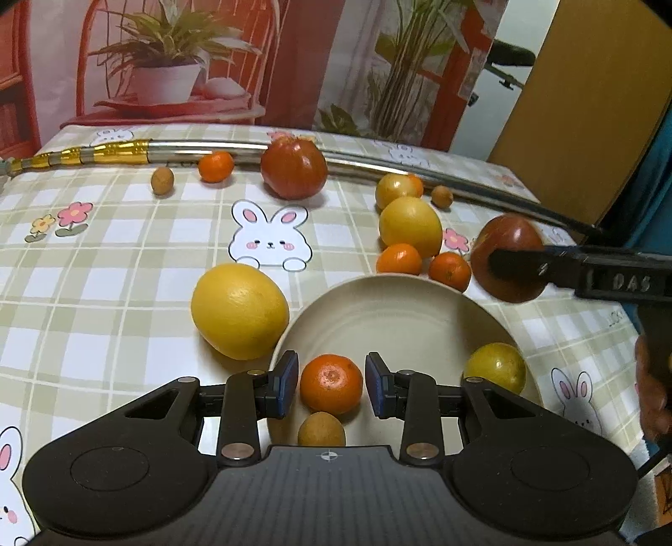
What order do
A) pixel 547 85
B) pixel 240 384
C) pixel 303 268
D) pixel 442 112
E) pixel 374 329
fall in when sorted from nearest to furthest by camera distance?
1. pixel 240 384
2. pixel 374 329
3. pixel 303 268
4. pixel 547 85
5. pixel 442 112

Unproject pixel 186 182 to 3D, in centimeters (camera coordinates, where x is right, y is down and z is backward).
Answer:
(-14.8, -10.4, -29.0)

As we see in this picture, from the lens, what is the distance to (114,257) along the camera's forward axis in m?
0.209

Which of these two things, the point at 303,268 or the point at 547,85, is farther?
the point at 547,85

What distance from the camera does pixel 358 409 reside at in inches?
7.00

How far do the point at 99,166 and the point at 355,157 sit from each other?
1.026ft

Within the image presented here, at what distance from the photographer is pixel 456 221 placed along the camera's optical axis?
35.9 centimetres

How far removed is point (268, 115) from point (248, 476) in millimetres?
677

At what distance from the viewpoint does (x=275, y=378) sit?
10.8 cm

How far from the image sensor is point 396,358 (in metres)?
0.207

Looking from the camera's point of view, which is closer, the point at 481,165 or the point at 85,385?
the point at 85,385

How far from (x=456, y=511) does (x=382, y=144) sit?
51.6 cm

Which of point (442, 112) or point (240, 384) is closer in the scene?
point (240, 384)

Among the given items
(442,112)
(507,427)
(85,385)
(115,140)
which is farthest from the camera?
(442,112)

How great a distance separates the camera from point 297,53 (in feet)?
1.623

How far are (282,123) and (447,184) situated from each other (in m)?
0.409

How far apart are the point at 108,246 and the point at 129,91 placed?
0.460m

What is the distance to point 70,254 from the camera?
19.7cm

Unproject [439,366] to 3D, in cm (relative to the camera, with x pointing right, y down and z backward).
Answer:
(7.8, 5.9, -21.0)

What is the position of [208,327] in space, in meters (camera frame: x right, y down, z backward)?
(-0.064, 0.023, -0.156)

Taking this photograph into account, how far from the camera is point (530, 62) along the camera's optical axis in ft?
2.021

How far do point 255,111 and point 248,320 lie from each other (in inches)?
22.61

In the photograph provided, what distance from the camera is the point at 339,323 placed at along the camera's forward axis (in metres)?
0.208
